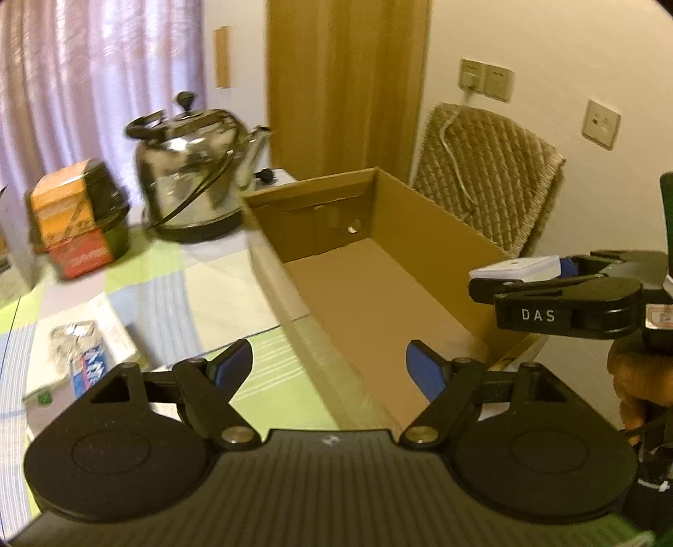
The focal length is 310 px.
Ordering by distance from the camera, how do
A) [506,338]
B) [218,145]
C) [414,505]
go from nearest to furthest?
[414,505] < [506,338] < [218,145]

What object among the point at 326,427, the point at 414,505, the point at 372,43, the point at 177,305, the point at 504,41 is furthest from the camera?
the point at 372,43

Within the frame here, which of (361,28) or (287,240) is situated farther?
(361,28)

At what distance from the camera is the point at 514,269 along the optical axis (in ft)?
0.626

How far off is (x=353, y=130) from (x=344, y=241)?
45.1 centimetres

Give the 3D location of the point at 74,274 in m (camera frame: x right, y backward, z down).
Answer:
(-0.443, -0.407, 0.010)

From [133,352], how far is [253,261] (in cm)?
21.0

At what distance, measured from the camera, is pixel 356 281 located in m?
0.450

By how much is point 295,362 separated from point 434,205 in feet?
0.821

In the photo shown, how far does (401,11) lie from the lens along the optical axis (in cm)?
63.0

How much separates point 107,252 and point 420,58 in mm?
939

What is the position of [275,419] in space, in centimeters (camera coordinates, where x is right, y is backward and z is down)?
(-5.6, -28.6, 15.1)

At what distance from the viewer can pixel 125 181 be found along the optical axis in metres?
1.250

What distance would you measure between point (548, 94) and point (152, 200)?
857 millimetres

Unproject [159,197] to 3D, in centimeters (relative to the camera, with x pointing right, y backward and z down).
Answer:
(-28.4, -45.6, -11.9)

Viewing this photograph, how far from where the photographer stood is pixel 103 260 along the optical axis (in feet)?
1.429

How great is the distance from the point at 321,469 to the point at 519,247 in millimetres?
753

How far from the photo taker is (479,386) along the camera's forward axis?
8.1 centimetres

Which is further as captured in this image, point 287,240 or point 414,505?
point 287,240

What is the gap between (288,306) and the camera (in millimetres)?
297

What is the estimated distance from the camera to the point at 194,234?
493 millimetres

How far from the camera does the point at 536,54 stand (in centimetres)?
48.4
